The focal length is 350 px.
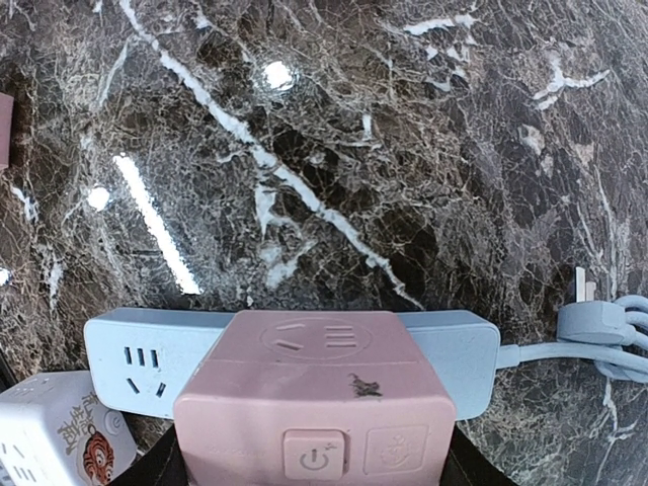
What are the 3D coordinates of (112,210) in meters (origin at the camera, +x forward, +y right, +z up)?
(0.146, -0.096, 0.016)

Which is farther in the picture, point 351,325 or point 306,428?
point 351,325

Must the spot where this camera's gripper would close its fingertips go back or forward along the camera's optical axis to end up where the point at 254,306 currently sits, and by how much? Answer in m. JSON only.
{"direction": "forward", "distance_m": 0.055}

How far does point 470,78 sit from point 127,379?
0.664 ft

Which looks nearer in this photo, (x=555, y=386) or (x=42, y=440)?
(x=42, y=440)

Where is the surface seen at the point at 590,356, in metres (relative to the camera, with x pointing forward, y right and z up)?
(0.123, 0.131, -0.054)

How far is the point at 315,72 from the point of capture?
0.139 m

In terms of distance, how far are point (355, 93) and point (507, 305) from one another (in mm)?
120

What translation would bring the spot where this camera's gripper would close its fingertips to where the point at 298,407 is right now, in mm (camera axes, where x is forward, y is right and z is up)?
(-33, -3, 21)

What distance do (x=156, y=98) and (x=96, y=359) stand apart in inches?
4.75

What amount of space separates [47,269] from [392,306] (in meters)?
0.179

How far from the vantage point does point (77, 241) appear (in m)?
0.148

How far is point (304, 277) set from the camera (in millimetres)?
147

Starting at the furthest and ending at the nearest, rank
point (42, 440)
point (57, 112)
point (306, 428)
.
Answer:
point (57, 112)
point (42, 440)
point (306, 428)

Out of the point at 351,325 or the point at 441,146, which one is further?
the point at 441,146

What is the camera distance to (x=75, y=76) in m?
0.140

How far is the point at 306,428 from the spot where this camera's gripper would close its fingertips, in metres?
0.037

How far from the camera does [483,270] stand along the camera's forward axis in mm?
145

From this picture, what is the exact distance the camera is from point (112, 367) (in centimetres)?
12.4

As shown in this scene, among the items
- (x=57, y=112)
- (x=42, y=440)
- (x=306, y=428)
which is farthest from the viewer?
(x=57, y=112)

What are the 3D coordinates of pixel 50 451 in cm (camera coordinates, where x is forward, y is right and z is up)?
(9.8, -11.1, -8.7)

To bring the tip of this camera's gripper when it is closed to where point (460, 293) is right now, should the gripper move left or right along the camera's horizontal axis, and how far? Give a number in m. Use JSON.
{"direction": "right", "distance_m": 0.065}

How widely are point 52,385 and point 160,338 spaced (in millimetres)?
77

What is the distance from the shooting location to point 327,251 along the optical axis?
0.146 metres

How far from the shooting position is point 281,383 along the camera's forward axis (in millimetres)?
68

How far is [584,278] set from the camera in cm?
14.4

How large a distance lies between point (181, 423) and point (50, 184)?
15.6cm
